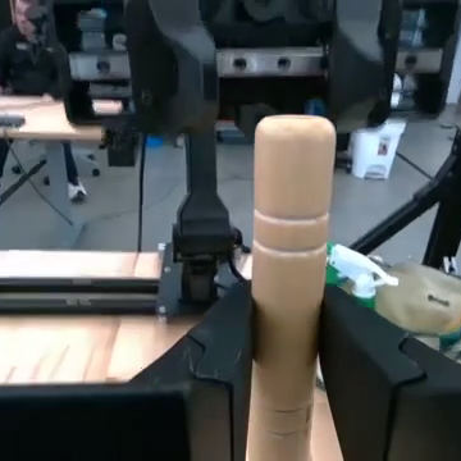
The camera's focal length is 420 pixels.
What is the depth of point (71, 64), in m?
0.179
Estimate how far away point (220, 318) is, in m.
0.083
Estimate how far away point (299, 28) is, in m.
0.188
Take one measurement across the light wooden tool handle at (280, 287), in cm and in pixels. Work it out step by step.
Physical size: about 1.6 cm
Endpoints: (253, 287), (323, 289)
Size in pixels = sqrt((323 - 253)^2 + (289 - 287)^2) = 70 px
